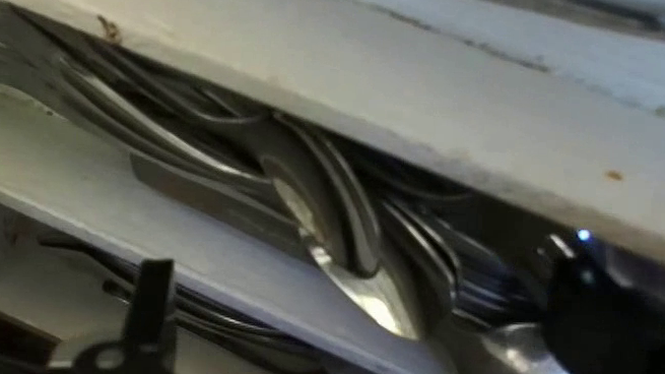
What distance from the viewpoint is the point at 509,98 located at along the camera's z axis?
0.545 ft

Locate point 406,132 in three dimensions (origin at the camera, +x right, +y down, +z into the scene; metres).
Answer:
(0.015, -0.011, 0.155)

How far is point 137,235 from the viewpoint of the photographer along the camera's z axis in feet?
0.712

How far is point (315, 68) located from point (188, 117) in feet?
0.169

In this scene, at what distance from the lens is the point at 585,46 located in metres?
0.167

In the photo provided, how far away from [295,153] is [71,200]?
0.254ft

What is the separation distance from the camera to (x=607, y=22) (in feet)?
0.524

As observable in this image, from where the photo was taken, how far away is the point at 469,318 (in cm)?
20.2

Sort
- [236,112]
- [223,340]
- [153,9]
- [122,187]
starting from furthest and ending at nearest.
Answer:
[223,340]
[122,187]
[236,112]
[153,9]

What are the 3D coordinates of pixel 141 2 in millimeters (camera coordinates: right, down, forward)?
(-42, -40, 159)

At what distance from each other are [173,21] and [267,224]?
0.072m

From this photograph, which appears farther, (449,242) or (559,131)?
(449,242)

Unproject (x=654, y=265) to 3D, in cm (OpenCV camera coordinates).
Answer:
(6.4, 1.6, 16.0)

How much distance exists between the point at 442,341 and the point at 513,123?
0.073 m

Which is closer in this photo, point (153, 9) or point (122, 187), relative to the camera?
point (153, 9)

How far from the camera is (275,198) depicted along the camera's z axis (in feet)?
0.663

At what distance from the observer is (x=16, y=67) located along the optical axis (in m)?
0.221

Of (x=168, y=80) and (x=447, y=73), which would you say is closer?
(x=447, y=73)

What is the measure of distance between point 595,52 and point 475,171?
0.039 m

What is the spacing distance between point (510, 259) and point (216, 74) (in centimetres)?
8.4

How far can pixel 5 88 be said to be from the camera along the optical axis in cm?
23.5

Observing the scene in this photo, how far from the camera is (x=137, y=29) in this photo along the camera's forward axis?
15.3 centimetres

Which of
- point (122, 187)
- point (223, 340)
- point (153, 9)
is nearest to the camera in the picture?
point (153, 9)
